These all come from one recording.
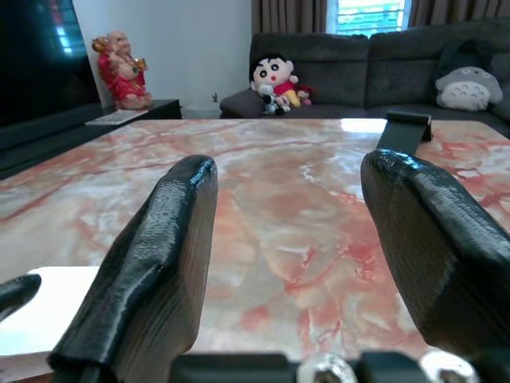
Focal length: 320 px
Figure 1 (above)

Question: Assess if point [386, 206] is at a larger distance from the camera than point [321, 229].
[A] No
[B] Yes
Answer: A

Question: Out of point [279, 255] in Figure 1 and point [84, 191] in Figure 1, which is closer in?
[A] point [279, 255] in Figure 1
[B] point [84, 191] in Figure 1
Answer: A

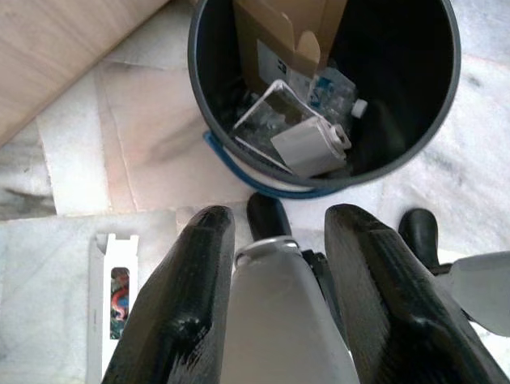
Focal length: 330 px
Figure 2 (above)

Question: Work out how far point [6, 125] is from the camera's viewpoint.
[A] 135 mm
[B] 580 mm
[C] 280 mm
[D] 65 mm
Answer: B

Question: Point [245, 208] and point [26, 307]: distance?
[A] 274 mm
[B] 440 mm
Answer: B

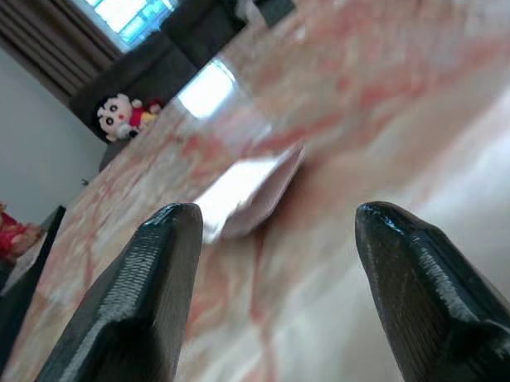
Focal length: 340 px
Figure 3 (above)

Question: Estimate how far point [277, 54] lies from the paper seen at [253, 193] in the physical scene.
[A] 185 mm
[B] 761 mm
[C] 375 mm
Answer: C

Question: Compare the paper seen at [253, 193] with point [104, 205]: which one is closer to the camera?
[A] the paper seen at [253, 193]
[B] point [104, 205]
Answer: A

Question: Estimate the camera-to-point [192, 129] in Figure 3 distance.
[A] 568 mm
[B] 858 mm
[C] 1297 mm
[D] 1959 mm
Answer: A

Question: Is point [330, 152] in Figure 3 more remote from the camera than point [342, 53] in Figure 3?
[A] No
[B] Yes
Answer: A

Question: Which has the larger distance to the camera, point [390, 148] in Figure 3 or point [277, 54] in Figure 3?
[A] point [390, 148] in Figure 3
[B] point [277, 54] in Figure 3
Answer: B

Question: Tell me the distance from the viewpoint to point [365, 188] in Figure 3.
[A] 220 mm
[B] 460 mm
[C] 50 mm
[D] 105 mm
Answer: A

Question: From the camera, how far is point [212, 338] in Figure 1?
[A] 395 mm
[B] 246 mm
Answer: B

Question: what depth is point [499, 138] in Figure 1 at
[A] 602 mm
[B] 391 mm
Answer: A

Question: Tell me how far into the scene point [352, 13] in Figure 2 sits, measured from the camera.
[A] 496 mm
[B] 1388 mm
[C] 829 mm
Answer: A

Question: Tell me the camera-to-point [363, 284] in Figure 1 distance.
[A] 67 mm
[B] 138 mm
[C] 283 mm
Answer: C

